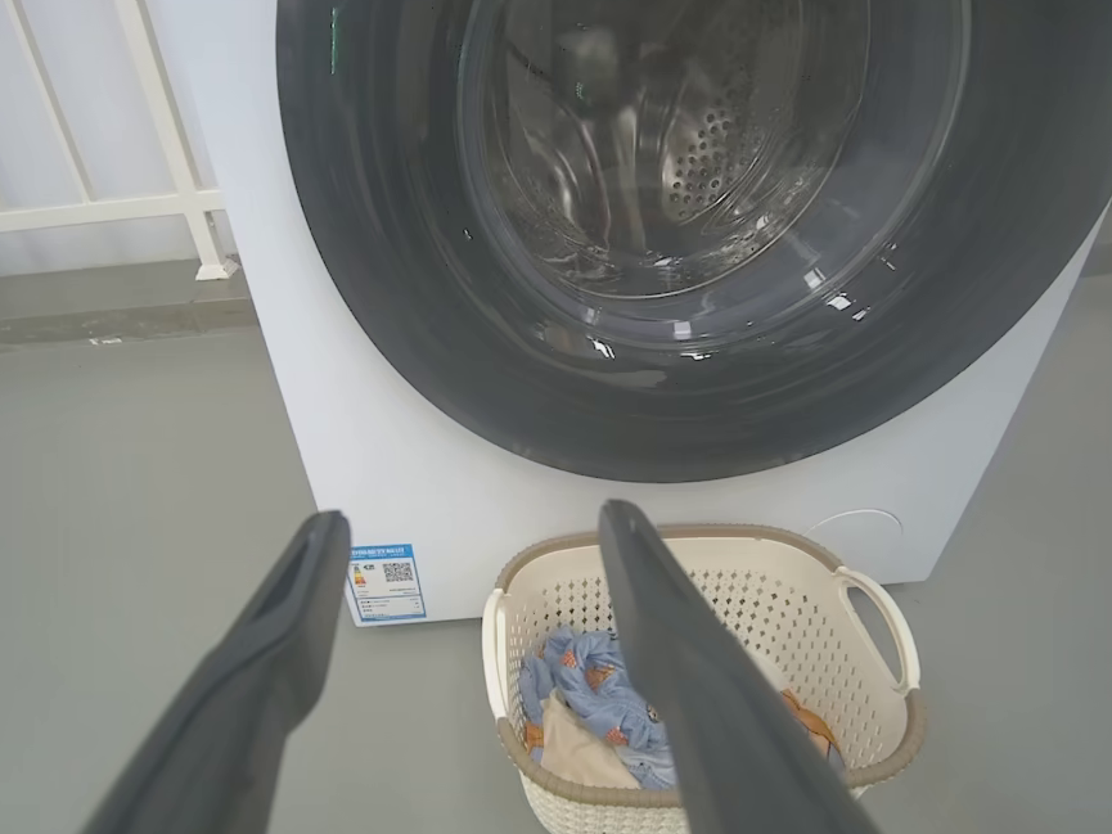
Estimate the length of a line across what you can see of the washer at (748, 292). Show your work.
Actual span: about 56.6 cm
Endpoints: (252, 292), (1068, 292)
Span in pixels = 1068 - 252 = 816 px
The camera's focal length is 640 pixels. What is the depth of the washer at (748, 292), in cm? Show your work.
Distance from the camera = focal length * actual span / span in pixels = 640 * 56.6 / 816 = 44.4 cm
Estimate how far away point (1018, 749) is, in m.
0.495
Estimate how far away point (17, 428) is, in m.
0.991
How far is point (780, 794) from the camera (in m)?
0.061
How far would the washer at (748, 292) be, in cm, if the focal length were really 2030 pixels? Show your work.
Distance from the camera = focal length * actual span / span in pixels = 2030 * 56.6 / 816 = 140.8 cm
